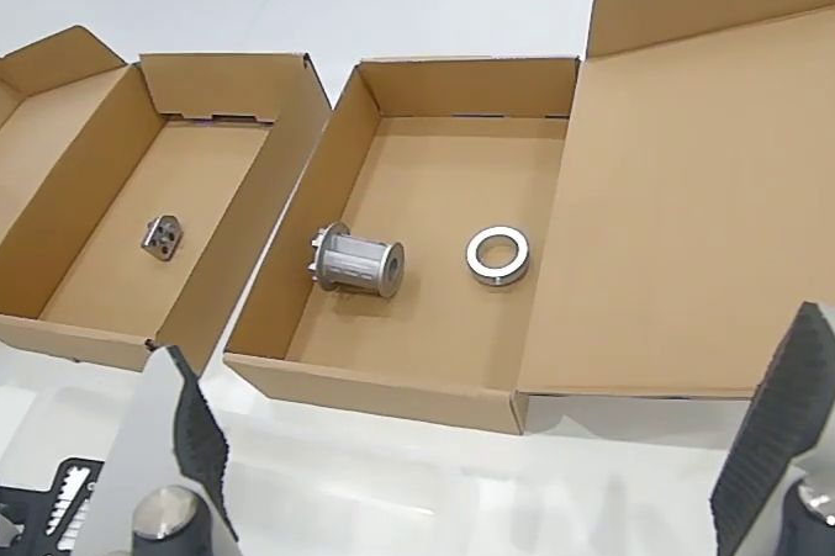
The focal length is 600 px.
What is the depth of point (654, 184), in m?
0.39
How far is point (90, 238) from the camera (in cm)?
57.1
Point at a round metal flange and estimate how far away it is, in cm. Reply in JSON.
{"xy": [514, 265], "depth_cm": 44.5}
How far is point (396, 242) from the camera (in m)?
0.45
